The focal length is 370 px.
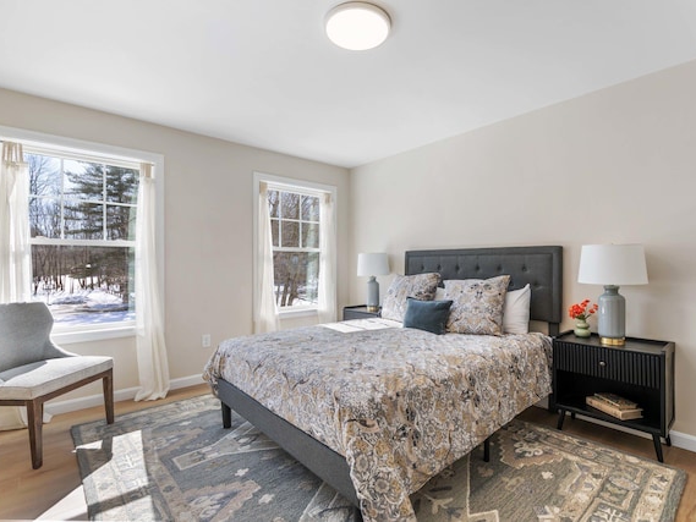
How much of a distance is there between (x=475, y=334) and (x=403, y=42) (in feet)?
6.68

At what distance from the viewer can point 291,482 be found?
2.01m

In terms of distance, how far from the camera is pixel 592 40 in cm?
211

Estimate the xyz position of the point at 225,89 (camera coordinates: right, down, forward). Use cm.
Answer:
(-91, -128, 276)

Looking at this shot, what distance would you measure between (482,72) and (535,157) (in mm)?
996

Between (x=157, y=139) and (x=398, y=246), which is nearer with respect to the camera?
(x=157, y=139)

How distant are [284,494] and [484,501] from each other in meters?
1.02

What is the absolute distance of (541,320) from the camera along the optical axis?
2992mm

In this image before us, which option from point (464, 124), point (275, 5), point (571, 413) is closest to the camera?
point (275, 5)

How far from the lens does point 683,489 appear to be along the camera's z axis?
1.88 metres

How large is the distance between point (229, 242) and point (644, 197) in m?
3.61

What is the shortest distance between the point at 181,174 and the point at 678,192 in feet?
13.2

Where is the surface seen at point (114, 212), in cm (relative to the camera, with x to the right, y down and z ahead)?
(-211, -44, 339)

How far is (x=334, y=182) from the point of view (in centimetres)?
485

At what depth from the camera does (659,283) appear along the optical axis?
2.43 meters

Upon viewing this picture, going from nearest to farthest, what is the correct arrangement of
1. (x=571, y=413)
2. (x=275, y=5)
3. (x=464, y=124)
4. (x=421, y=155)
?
(x=275, y=5) < (x=571, y=413) < (x=464, y=124) < (x=421, y=155)

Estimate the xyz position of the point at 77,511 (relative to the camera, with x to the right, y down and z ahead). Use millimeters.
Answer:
(-1310, 1218, 1817)

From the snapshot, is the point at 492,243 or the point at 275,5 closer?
the point at 275,5

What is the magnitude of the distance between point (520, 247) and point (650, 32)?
5.33 ft

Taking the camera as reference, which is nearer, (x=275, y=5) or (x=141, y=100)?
(x=275, y=5)

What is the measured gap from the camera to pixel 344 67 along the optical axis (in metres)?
2.44

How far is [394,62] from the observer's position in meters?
2.37

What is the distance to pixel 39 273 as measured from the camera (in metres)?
3.04
